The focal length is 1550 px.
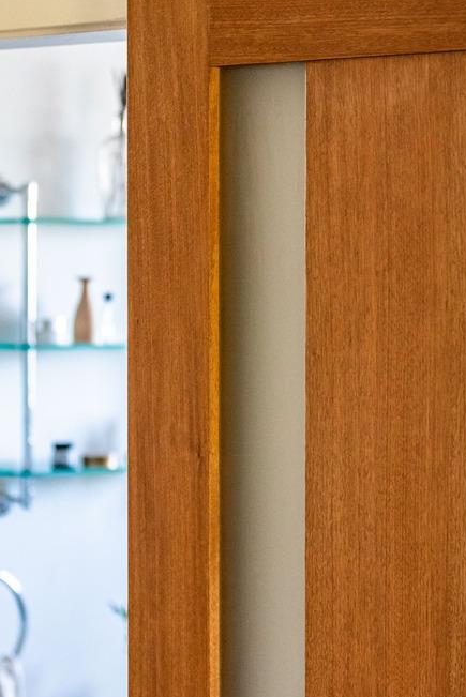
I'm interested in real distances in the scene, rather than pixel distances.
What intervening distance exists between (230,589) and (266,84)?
19.7 inches

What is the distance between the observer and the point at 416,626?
1417mm

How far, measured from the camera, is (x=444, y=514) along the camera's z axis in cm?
141

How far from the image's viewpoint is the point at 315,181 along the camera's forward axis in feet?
4.83

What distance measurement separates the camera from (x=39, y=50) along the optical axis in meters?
3.42

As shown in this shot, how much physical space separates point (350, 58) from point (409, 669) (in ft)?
1.87

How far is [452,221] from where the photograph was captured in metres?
1.41

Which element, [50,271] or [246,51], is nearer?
[246,51]

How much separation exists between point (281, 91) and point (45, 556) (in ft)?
6.68

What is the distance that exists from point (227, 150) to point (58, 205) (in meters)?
1.91

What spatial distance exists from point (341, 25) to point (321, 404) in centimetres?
36

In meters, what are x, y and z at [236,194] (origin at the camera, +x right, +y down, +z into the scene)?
(0.00, -0.15, 1.54)

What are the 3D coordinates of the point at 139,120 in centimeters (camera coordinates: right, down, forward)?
(-9, -22, 154)

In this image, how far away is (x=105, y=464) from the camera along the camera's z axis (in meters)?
3.40

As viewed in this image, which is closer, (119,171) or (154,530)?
(154,530)

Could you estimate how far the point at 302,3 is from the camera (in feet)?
4.81

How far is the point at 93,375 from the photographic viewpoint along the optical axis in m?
3.47

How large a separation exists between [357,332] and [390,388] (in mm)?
62

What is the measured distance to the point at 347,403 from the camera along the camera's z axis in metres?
1.46

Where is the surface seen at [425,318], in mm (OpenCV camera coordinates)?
(177, -28, 1421)
